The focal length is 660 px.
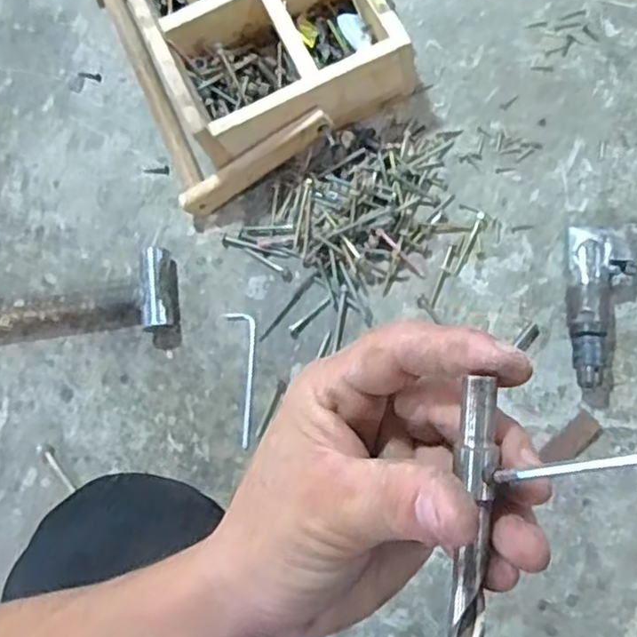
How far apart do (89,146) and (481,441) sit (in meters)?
0.719

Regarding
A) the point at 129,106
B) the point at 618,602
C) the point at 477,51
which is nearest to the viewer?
the point at 618,602

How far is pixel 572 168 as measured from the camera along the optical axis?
65.9 cm

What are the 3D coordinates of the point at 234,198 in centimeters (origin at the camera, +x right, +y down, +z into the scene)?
(-8.5, -13.3, 74.0)

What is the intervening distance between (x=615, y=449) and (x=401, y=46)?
1.462 feet

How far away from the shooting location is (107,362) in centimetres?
73.0

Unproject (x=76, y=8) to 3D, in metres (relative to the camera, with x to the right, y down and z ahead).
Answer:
(-0.278, -0.370, 0.824)

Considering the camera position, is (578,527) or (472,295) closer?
(578,527)

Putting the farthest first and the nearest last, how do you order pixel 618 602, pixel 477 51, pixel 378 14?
pixel 477 51, pixel 378 14, pixel 618 602

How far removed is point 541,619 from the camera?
0.578 metres

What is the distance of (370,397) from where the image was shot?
0.209m

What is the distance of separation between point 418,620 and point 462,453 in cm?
49.1

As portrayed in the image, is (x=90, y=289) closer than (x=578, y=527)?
No

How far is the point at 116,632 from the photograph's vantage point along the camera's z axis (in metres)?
0.238

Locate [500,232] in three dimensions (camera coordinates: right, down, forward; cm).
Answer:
(19.3, -9.1, 66.3)

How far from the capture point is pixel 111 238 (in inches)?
29.94

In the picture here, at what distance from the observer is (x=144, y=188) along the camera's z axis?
76.2 cm

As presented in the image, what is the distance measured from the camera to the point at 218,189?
71.2 centimetres

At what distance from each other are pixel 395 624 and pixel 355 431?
470mm

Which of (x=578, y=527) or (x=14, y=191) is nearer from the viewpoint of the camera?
(x=578, y=527)

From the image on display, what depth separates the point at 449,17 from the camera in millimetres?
728

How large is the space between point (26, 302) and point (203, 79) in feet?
0.985

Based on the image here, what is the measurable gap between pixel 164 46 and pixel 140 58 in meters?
0.101
